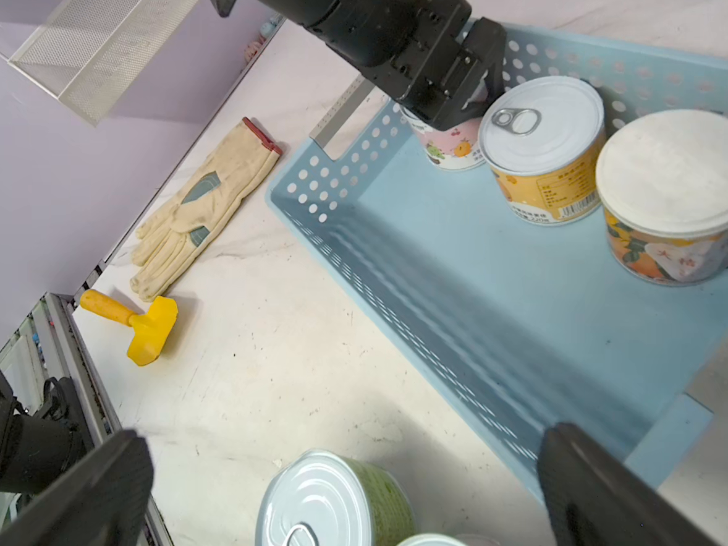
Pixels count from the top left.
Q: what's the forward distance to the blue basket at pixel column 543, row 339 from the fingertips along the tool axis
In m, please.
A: Around 0.141 meters.
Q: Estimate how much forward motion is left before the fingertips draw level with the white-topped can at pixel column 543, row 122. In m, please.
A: Around 0.205 meters.
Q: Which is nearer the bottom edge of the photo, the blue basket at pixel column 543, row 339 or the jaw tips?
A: The jaw tips.
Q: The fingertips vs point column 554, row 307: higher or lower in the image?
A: Lower.
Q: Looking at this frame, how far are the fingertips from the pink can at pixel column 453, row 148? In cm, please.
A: Around 27.8 centimeters.
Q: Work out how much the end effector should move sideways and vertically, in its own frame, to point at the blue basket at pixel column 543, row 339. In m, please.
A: Right by 0.127 meters, down by 0.098 meters.
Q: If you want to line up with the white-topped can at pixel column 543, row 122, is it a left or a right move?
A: Right.
